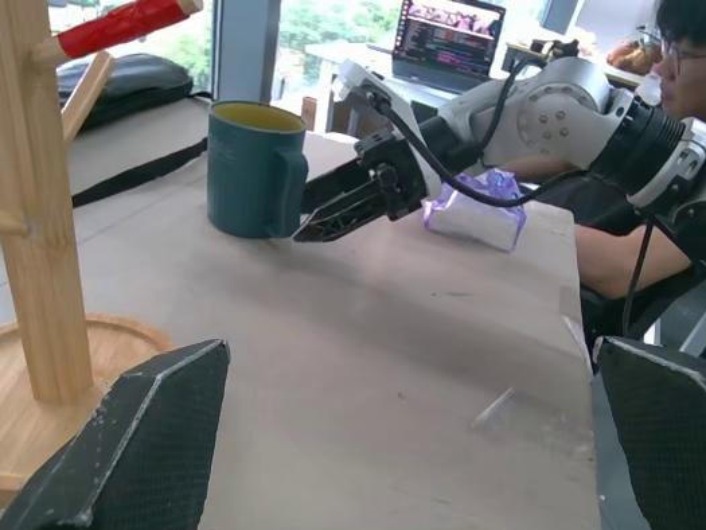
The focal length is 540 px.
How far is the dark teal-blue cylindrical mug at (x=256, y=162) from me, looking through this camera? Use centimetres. 41.2
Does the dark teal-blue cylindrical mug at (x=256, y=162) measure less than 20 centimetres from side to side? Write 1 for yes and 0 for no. 1
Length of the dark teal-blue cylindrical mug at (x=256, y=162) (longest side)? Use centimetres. 11.2
